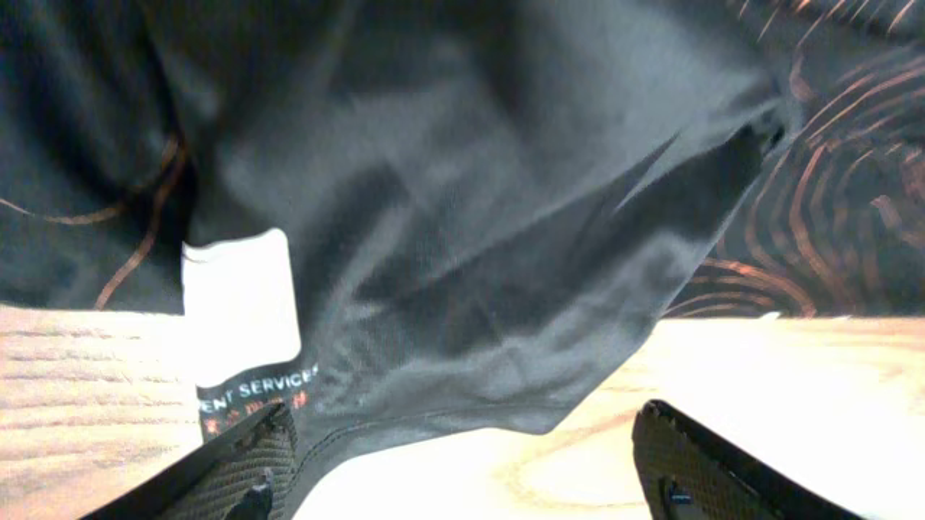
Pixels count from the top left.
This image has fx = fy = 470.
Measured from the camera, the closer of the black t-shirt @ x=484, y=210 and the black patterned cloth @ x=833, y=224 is the black t-shirt.
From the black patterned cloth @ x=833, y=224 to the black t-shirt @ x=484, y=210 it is 18.3 cm.
